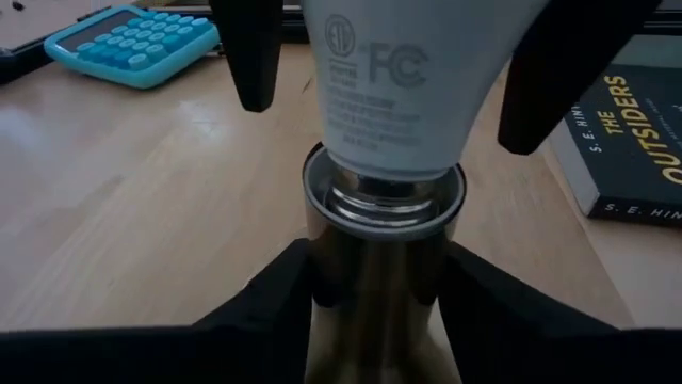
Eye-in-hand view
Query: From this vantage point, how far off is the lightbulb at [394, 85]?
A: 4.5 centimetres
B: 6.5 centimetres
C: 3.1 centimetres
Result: B
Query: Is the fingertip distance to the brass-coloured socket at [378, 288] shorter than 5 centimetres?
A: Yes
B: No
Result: A
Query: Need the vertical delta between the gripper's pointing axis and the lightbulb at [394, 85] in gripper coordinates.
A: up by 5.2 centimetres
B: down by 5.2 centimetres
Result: A
